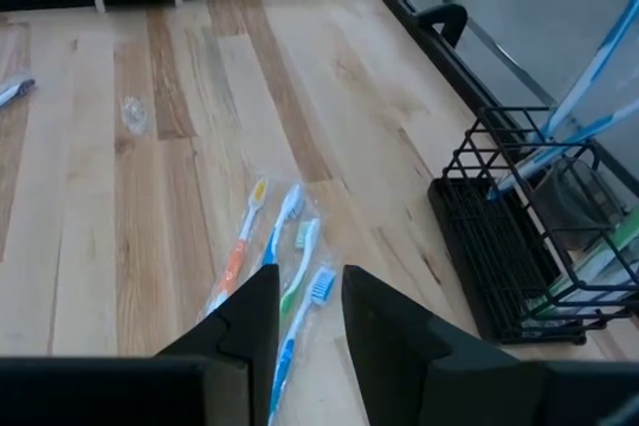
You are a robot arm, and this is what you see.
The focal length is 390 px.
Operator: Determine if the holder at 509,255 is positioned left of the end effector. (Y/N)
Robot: N
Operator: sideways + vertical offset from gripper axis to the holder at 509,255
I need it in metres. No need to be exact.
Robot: Right 0.18 m, down 0.09 m
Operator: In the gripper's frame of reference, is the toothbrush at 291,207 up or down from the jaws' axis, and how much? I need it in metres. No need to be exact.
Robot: Down 0.06 m
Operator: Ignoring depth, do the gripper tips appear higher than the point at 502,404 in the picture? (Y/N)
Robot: Y
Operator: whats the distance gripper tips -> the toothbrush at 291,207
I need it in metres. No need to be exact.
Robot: Approx. 0.24 m
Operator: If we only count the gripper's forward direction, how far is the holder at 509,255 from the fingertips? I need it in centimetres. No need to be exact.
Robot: Approx. 19 cm
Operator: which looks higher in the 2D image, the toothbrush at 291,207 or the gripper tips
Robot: The toothbrush at 291,207
